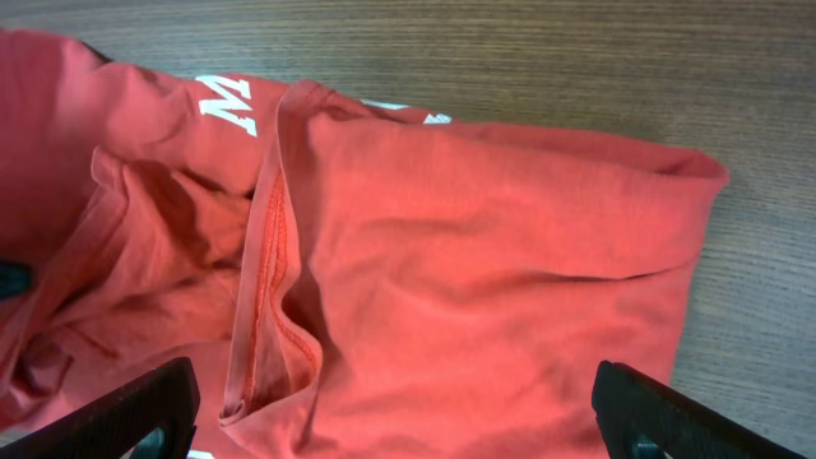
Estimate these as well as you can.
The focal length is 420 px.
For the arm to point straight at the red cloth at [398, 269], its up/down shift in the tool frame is 3 centimeters down.
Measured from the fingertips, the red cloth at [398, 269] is 11 centimeters away.
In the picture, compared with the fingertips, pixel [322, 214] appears higher.
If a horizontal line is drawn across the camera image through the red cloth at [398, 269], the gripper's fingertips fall below it.
